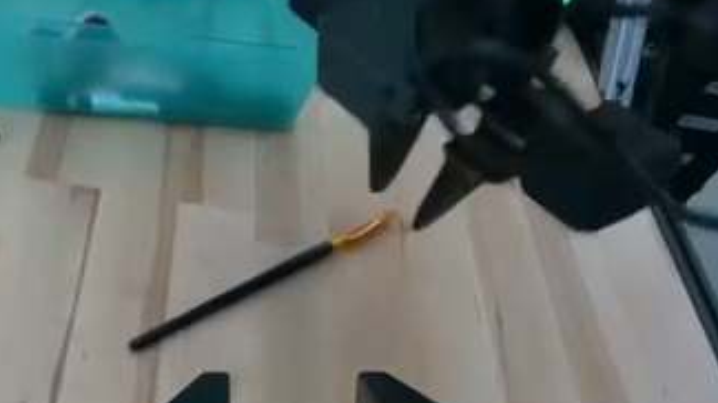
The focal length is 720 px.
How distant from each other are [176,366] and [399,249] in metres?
0.16

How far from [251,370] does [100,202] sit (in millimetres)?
129

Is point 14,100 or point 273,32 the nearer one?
point 14,100

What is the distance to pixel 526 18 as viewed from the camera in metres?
0.30

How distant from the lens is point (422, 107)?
0.28m

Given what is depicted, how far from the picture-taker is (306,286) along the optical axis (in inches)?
15.22

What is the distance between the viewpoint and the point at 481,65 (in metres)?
0.29

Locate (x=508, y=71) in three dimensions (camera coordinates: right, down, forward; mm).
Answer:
(57, -51, 306)

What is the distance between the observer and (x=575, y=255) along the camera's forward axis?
47.2cm

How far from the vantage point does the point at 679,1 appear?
246 mm

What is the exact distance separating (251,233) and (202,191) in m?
0.04

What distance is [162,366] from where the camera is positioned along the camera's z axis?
32.5cm

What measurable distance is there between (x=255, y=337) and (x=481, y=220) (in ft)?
0.59

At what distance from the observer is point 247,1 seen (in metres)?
0.56

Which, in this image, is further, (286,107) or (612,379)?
(286,107)

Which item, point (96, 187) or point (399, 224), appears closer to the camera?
point (96, 187)

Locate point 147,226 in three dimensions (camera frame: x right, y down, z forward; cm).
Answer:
(-11.5, 1.3, 37.9)

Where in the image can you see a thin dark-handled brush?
[260, 284]
